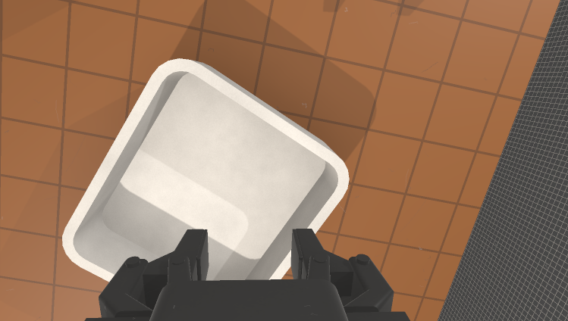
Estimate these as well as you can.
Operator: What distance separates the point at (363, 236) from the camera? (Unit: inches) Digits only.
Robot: 11.3
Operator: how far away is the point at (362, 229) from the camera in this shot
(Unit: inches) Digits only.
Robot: 11.2
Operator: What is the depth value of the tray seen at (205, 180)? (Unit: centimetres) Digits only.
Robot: 26.0
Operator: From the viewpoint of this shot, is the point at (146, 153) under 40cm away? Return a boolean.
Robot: True
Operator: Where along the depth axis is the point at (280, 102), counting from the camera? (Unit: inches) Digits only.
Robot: 10.0
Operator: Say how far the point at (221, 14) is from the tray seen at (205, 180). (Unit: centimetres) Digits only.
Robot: 12.4
